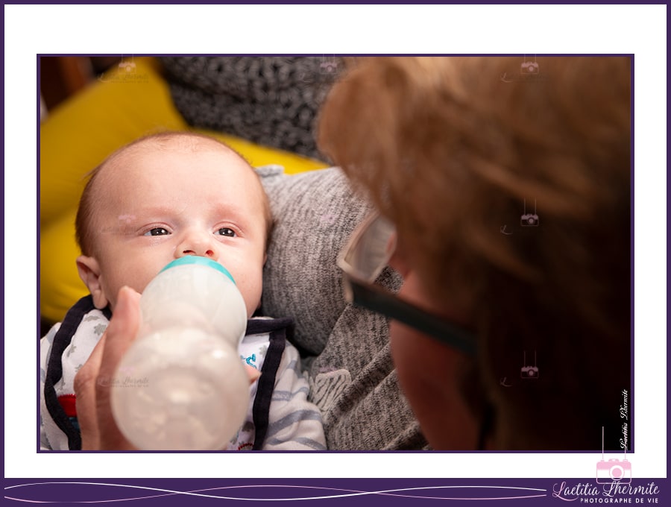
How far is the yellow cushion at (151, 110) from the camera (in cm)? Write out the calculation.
Endpoints: (44, 318), (317, 160)
Real size ~ 21.8 cm
Size in the image = sqrt((317 - 44)**2 + (318 - 160)**2) = 315 px
Focal length ~ 1830 px
Distance = focal length * real size / size in the image = 1830 * 21.8 / 315 = 126.6 cm
